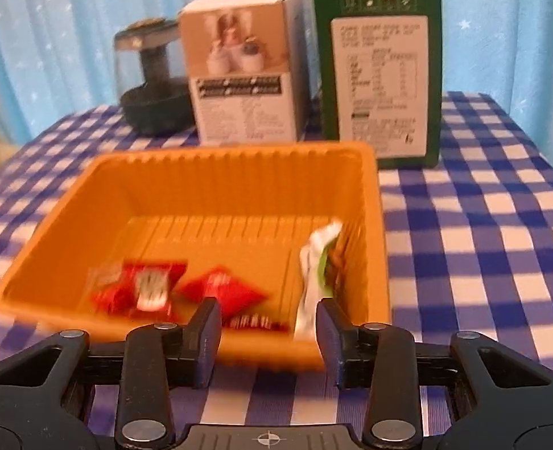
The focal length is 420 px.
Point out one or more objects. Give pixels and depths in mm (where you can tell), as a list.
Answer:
- white-green packet (318, 268): 305 mm
- red packets (221, 287)

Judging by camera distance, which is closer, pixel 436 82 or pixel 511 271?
pixel 511 271

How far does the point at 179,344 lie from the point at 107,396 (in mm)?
209

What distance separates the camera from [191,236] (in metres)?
0.396

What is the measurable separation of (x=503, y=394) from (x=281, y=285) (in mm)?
277

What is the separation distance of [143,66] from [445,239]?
18.34 inches

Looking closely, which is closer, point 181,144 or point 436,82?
point 436,82

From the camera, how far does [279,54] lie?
0.473 meters

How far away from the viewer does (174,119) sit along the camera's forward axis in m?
0.592

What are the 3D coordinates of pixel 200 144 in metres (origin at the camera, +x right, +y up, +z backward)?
(-0.104, 0.110, -0.571)

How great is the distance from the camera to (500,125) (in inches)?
20.76

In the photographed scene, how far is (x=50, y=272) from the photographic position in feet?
1.029

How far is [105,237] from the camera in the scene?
38.9 cm

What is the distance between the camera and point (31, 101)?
1152 millimetres

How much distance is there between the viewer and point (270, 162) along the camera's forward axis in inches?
14.82

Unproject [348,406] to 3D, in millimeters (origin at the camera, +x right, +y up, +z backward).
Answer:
(45, -113, -247)

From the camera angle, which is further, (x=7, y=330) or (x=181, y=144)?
(x=181, y=144)
